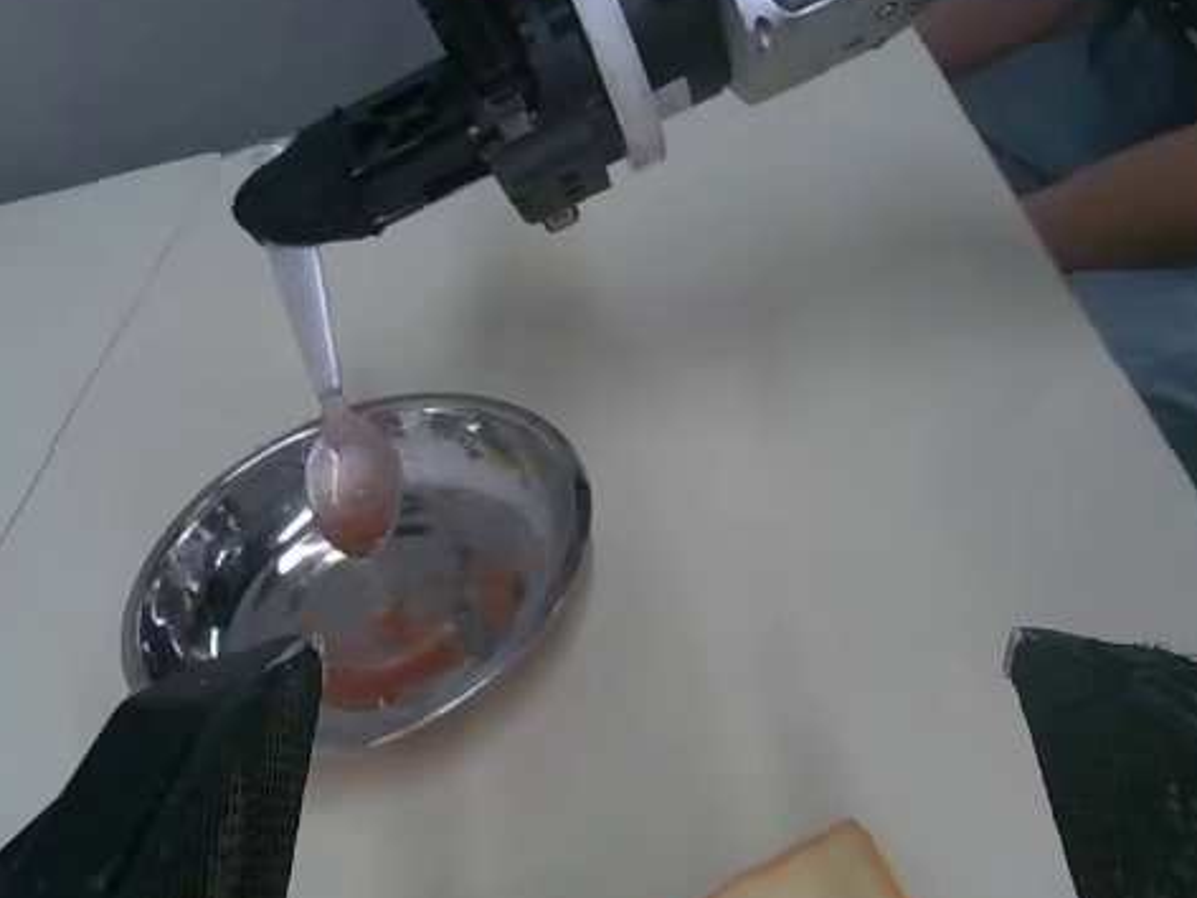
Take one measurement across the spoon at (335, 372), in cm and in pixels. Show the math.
Physical size ≈ 8.9 cm
Endpoints: (315, 247), (366, 555)
Apparent size = sqrt((366 - 315)^2 + (555 - 247)^2) = 312 px
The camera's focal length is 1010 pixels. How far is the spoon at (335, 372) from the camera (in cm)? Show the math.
Depth = focal length * physical size / apparent size = 1010 * 8.9 / 312 = 28.8 cm
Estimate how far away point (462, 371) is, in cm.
37.0
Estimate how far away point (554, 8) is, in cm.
23.6
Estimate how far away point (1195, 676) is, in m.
0.078
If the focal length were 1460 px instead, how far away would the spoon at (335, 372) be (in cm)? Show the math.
Depth = focal length * physical size / apparent size = 1460 * 8.9 / 312 = 41.6 cm
